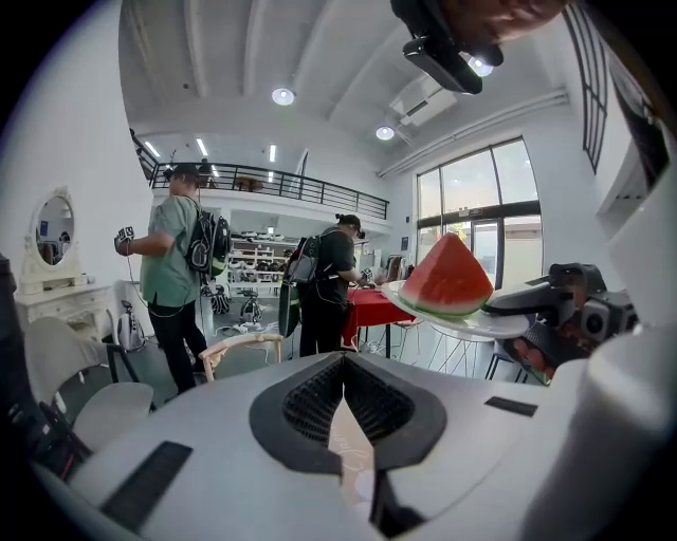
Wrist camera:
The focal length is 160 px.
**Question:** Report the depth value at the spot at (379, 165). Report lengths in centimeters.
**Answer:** 546.0 centimeters

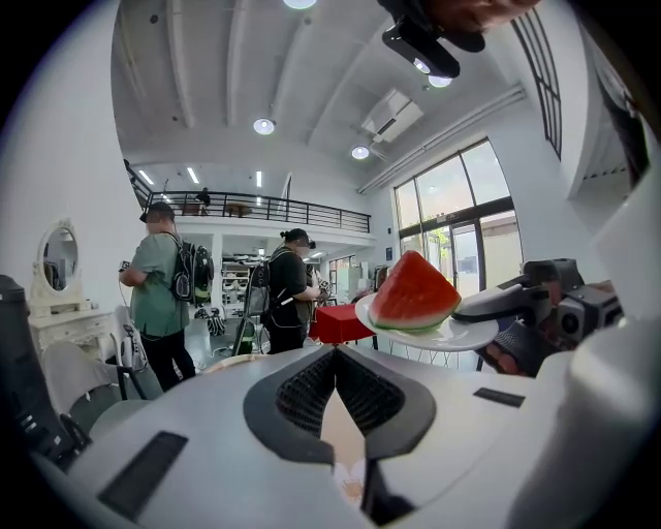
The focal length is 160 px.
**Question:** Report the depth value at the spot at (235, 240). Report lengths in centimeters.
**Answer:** 437.5 centimeters

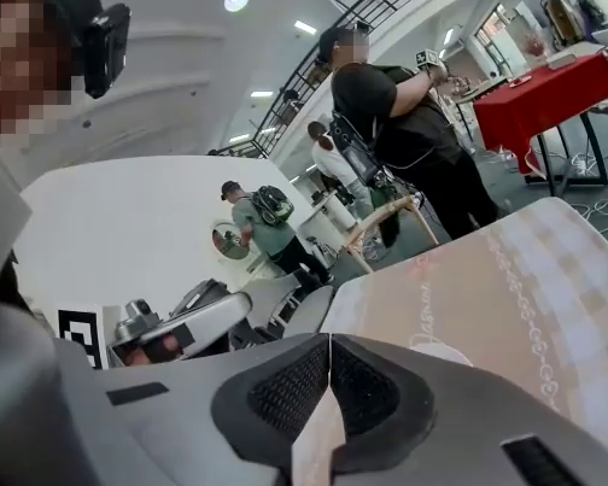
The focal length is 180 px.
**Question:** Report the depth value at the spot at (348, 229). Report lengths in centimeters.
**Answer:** 328.6 centimeters

